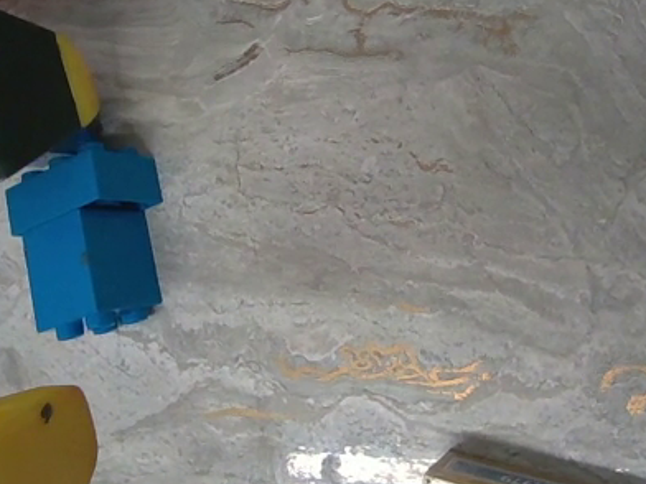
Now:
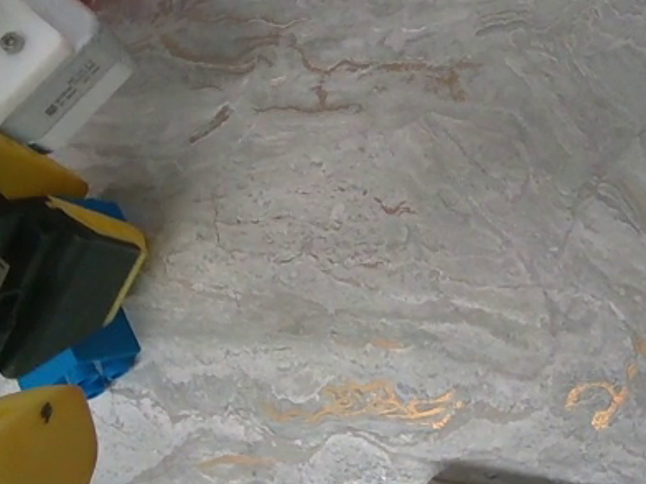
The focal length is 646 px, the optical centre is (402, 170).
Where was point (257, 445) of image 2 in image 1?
[267, 400]
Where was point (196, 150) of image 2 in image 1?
[221, 89]
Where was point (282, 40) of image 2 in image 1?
out of view
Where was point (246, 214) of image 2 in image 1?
[270, 160]
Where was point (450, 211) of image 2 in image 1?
[491, 172]
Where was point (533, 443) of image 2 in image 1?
[561, 423]
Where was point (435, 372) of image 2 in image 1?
[462, 341]
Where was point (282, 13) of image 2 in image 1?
out of view
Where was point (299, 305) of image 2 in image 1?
[320, 259]
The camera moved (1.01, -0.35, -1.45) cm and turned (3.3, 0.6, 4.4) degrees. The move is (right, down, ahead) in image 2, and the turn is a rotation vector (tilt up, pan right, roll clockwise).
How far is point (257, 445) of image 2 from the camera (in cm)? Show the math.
Same point in image 1: (267, 400)
Lens distortion: small
With the camera's turn undone = (267, 400) rotated by (-3.3, -0.6, -4.4) degrees = (277, 454)
Shift in x = 277 - 257 = 20 px
Pixels from centre = 277 - 402 = -125 px
Depth = (focal length · move right - pixels from centre · move ahead) / shift = (646 · 1.01 - (-125) · (-1.45)) / 20 = (652.46 - 181.25) / 20 = 471.21 / 20 = 23.6 cm
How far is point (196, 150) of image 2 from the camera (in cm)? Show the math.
Same point in image 1: (221, 89)
Lens distortion: small
With the camera's turn undone = (221, 89) rotated by (-3.3, -0.6, -4.4) degrees = (210, 141)
Shift in x = 210 - 196 = 14 px
Pixels from centre = 210 - 402 = -192 px
Depth = (focal length · move right - pixels from centre · move ahead) / shift = (646 · 1.01 - (-192) · (-1.45)) / 14 = (652.46 - 278.4) / 14 = 374.06 / 14 = 26.7 cm
